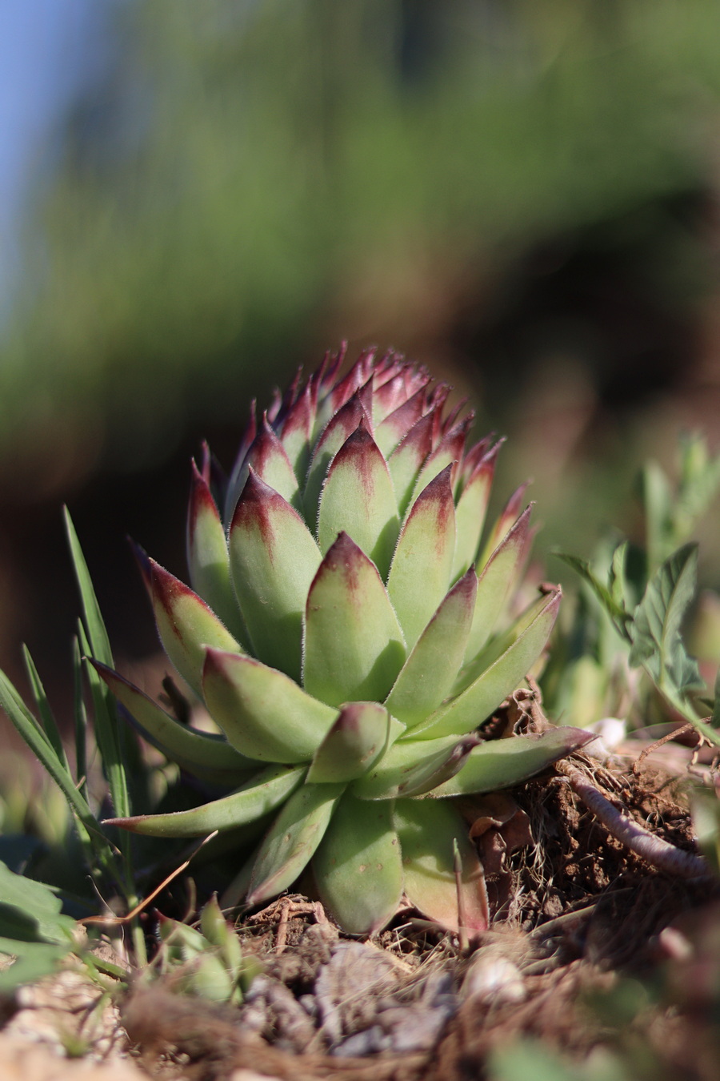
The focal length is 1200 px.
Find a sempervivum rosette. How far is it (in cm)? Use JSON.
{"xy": [349, 645], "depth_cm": 19.5}
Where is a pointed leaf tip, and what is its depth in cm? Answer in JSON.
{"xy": [351, 629], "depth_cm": 19.4}
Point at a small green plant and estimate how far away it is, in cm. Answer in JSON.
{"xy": [203, 958], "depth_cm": 18.1}
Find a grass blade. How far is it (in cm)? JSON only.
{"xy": [106, 733], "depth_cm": 21.7}
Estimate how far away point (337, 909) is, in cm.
19.7
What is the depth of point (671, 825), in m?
0.204
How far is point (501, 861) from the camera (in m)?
0.202
